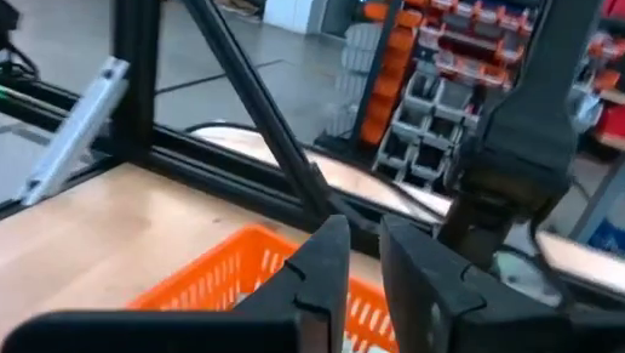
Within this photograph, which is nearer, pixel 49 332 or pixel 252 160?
pixel 49 332

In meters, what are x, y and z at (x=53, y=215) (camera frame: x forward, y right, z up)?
(0.323, -0.209, -0.031)

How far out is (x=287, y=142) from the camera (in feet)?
1.165

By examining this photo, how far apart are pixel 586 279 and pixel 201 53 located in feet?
12.888

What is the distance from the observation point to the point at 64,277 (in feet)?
0.893

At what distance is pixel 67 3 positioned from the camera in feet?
13.173

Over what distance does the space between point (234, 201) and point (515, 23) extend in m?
1.698

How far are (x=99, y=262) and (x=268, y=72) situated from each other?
3.487 m

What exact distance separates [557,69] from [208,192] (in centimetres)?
32.6

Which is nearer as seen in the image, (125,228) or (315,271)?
(315,271)

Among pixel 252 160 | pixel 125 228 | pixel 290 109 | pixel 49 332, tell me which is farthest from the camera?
pixel 290 109

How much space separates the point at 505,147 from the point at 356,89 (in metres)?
2.126

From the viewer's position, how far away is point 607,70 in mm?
1616

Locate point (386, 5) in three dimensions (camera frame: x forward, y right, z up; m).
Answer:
(2.134, 0.413, 0.945)

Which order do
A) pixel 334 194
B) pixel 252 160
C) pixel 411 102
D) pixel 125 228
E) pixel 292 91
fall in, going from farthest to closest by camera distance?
pixel 292 91, pixel 411 102, pixel 252 160, pixel 334 194, pixel 125 228

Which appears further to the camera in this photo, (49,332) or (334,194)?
(334,194)

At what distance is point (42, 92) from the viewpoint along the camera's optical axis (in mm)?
474

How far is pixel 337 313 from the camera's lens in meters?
0.065

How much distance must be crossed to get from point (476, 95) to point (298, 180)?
1643 mm

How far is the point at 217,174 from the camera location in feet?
1.340

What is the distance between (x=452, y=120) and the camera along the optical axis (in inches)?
71.66

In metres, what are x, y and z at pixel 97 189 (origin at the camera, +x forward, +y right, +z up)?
(0.368, -0.198, -0.012)

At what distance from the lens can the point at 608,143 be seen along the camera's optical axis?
164.7 cm
